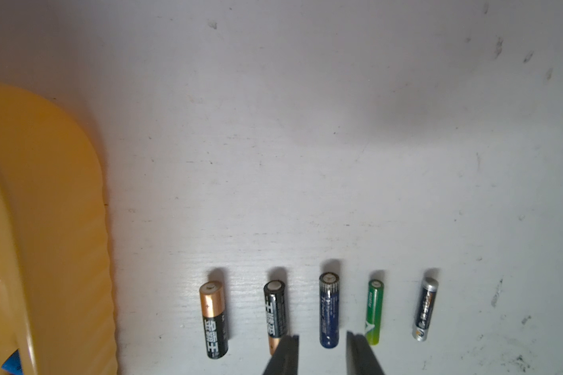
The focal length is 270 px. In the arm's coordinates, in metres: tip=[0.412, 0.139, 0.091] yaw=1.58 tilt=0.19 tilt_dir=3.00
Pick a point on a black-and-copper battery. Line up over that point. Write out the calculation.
Black-and-copper battery: at (212, 290)
Spot straight below the gripper: (316, 246)
Offset right in the picture ≈ -0.065 m
Offset up in the picture ≈ -0.023 m
Picture right, in the arm's axes = (cos(yaw), sin(yaw)) = (cos(1.58), sin(1.58)) = (-0.009, 1.000)
Picture up, in the arm's axes = (-sin(yaw), cos(yaw)) = (-1.000, -0.009)
Move = offset right * picture right + offset up * picture up = -0.065 * (-0.009, 1.000) + (-0.023) * (-1.000, -0.009) = (0.024, -0.065) m
Goal = tip + move = (0.412, 0.139) + (0.024, -0.065) = (0.436, 0.074) m
Length of the move = sqrt(0.024^2 + (-0.065)^2) = 0.069 m
Lined up to begin with (within 0.02 m)? 0.069 >= 0.02, so no
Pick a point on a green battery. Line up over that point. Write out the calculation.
Green battery: at (376, 285)
Spot straight below the gripper: (316, 246)
Offset right in the picture ≈ 0.039 m
Offset up in the picture ≈ -0.023 m
Picture right, in the arm's axes = (cos(yaw), sin(yaw)) = (cos(1.58), sin(1.58)) = (-0.009, 1.000)
Picture up, in the arm's axes = (-sin(yaw), cos(yaw)) = (-1.000, -0.009)
Move = offset right * picture right + offset up * picture up = 0.039 * (-0.009, 1.000) + (-0.023) * (-1.000, -0.009) = (0.023, 0.039) m
Goal = tip + move = (0.412, 0.139) + (0.023, 0.039) = (0.435, 0.178) m
Length of the move = sqrt(0.023^2 + 0.039^2) = 0.045 m
Lined up to begin with (within 0.02 m)? 0.045 >= 0.02, so no
